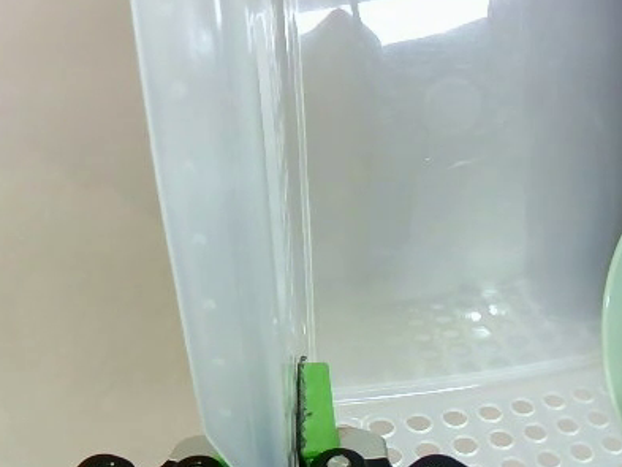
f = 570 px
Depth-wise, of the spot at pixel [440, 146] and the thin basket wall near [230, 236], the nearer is the thin basket wall near [230, 236].
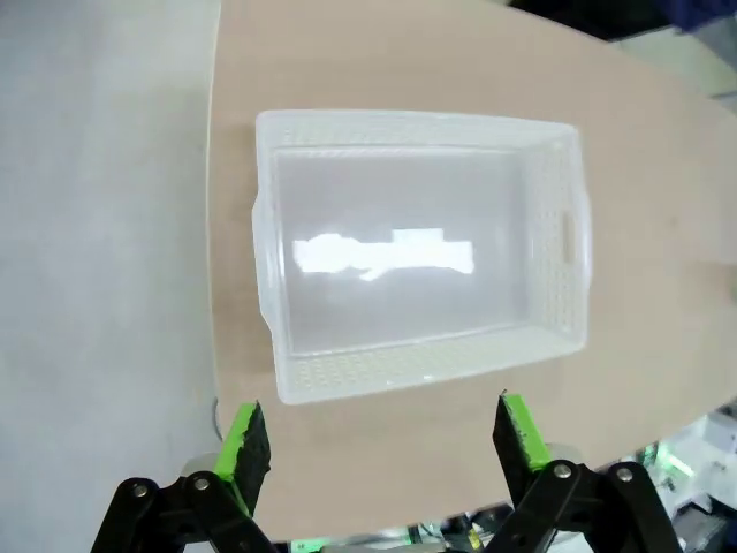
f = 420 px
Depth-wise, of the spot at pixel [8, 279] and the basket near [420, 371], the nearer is the basket near [420, 371].
